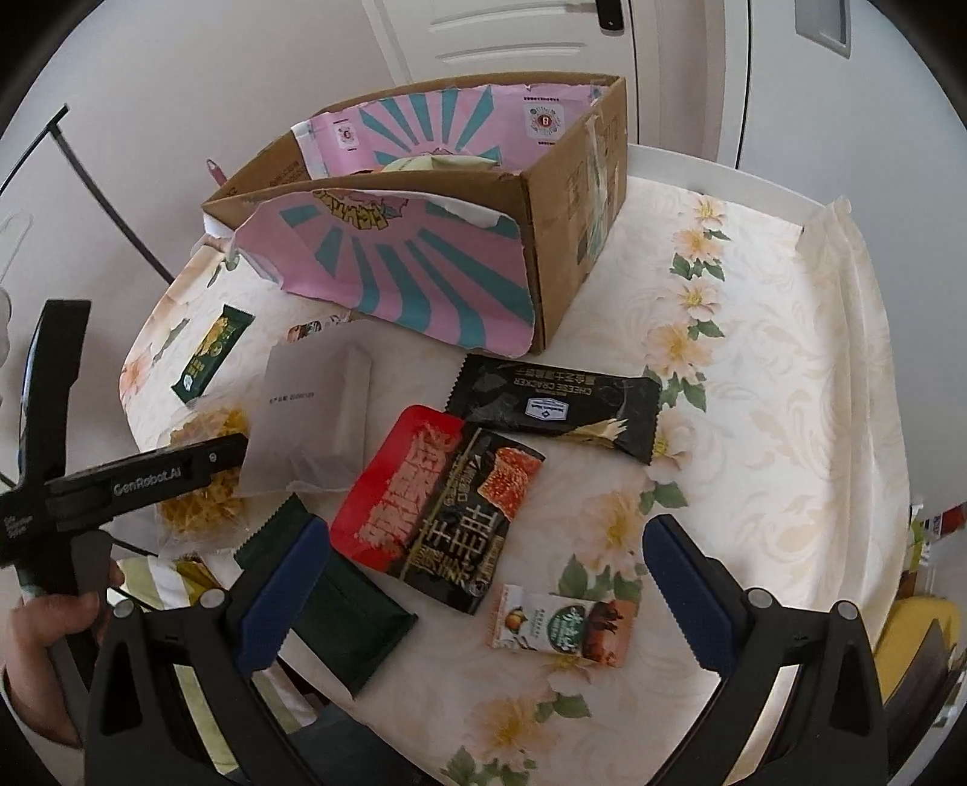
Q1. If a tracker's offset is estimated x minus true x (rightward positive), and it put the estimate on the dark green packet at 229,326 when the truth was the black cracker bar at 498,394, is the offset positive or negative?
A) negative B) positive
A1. A) negative

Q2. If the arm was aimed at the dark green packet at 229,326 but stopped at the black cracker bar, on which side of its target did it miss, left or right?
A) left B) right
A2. B) right

